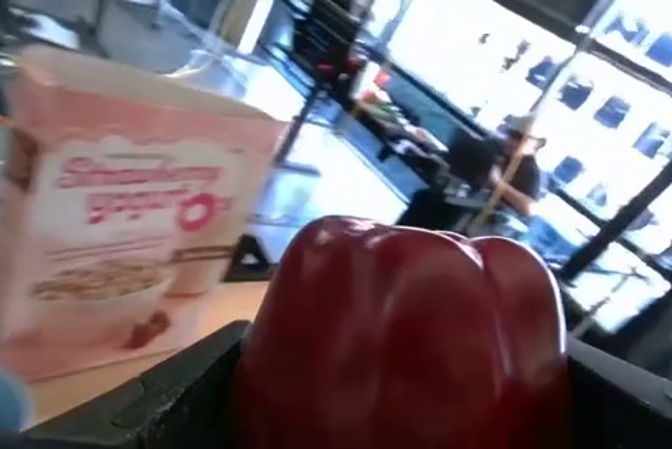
Input: The pink cereal box width?
Output: About 207 millimeters
